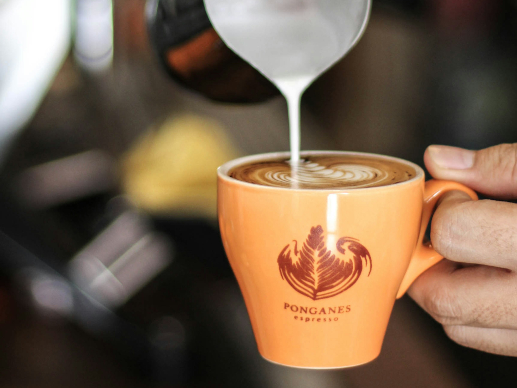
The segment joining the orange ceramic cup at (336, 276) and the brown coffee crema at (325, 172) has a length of 0.052 m.
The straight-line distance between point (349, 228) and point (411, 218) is 0.028 m.
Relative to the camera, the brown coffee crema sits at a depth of 0.542 m.
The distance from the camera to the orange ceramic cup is 0.502 m.
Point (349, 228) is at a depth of 0.500 m.
